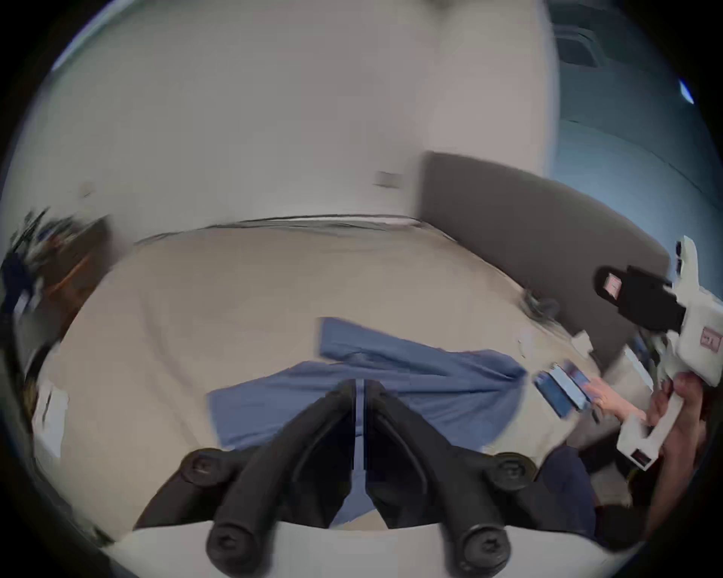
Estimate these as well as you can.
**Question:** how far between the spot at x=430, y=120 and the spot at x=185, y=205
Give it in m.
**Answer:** 1.679 m

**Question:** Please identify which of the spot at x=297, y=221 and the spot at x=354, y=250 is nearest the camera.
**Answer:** The spot at x=354, y=250

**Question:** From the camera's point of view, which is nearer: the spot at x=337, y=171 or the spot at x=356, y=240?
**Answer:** The spot at x=356, y=240

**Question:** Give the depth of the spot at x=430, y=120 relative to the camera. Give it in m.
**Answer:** 1.124 m

